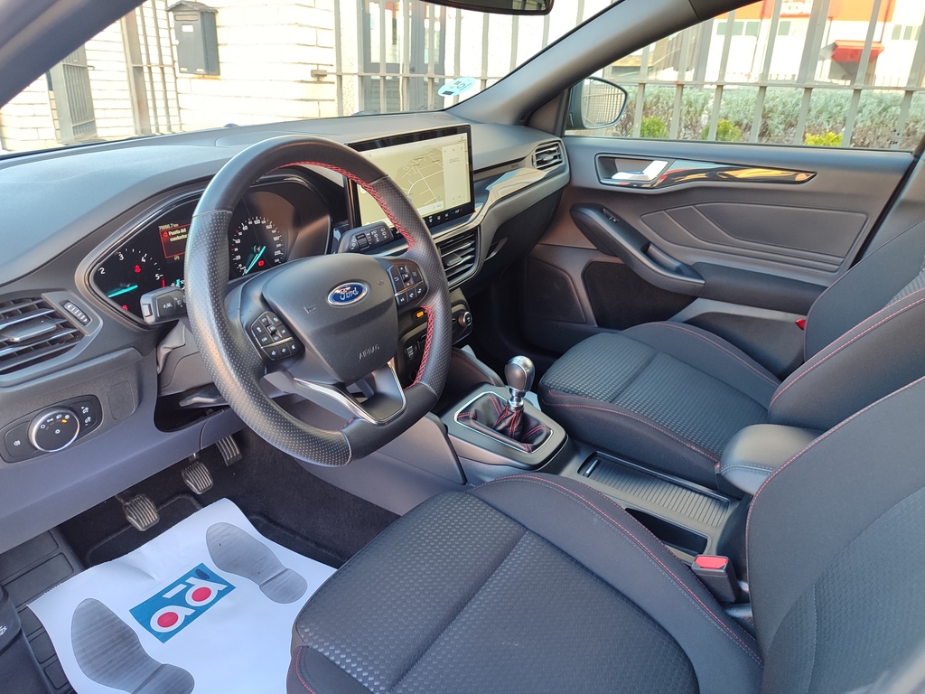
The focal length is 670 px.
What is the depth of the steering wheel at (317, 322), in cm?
76.6
